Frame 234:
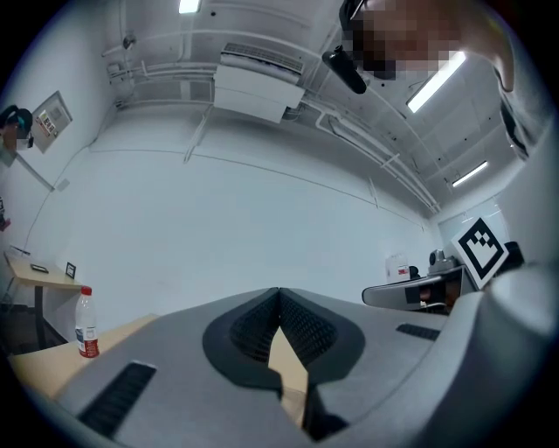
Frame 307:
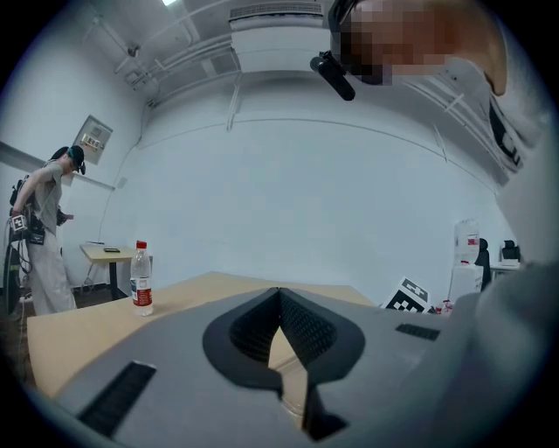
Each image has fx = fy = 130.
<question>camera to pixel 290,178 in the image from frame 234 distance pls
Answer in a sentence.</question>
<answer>The range from the camera to pixel 290,178 in the image from frame 234 is 1.42 metres.</answer>
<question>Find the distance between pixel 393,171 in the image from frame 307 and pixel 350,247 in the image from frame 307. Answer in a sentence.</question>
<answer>As the crow flies, pixel 393,171 in the image from frame 307 to pixel 350,247 in the image from frame 307 is 0.83 metres.</answer>
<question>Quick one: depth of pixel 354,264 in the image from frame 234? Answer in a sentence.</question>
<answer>The camera depth at pixel 354,264 in the image from frame 234 is 1.31 metres.</answer>
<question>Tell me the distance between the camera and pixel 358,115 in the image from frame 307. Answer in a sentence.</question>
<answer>Measured from the camera, pixel 358,115 in the image from frame 307 is 1.05 metres away.</answer>
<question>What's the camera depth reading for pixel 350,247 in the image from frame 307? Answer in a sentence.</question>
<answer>The camera's distance to pixel 350,247 in the image from frame 307 comes out to 0.90 metres.</answer>
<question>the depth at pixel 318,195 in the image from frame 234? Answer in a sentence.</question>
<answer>Along the camera's viewing axis, pixel 318,195 in the image from frame 234 is 1.48 metres out.</answer>
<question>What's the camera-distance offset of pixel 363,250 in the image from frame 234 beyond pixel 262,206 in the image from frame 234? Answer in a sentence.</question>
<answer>From the camera, pixel 363,250 in the image from frame 234 is more distant than pixel 262,206 in the image from frame 234 by 0.24 metres.</answer>
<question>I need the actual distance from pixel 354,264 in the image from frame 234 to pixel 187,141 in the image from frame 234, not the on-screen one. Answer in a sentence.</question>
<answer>Taking depth into account, pixel 354,264 in the image from frame 234 and pixel 187,141 in the image from frame 234 are 2.33 metres apart.</answer>
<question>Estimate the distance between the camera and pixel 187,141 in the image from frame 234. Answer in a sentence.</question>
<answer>Along the camera's viewing axis, pixel 187,141 in the image from frame 234 is 1.17 metres out.</answer>
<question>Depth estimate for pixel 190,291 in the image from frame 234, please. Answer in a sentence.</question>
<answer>Along the camera's viewing axis, pixel 190,291 in the image from frame 234 is 0.75 metres out.</answer>
